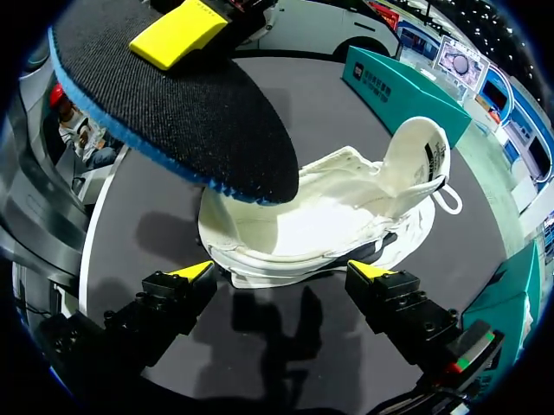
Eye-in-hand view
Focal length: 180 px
What distance is point (293, 122) from the camera at?
348 mm.
What distance is point (360, 80) from the camera at?
430 mm.
What distance is point (420, 111) from the camera at?
257 mm.
What distance is point (363, 250) from the camera at?
137 mm.
What distance is point (261, 219) from the camera at?
185 mm.
What distance is point (282, 173) from the camera at?
87 mm.
